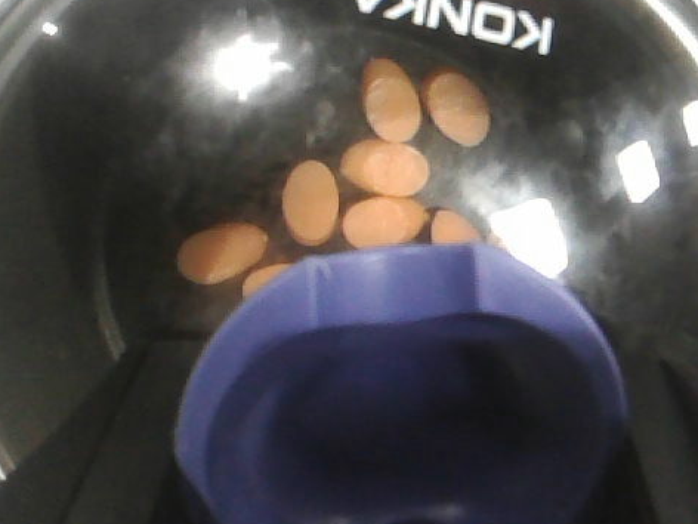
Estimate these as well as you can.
The z-distance from the camera to the lid seen at [635, 98] is 15.9 centimetres.
The spot at [502, 252] sits 7.9 centimetres from the camera.
When the spot at [562, 163] and the spot at [397, 461] are compared by camera distance, the farther is the spot at [562, 163].
The depth of the spot at [46, 523] is 7.4 centimetres.
Along the camera's viewing axis, the spot at [351, 270] is 7.8 centimetres out.
From the viewpoint of this photo, the spot at [266, 43] is 19.7 centimetres away.
From the lid seen at [635, 98] to the spot at [266, 43] it is 9.7 centimetres.
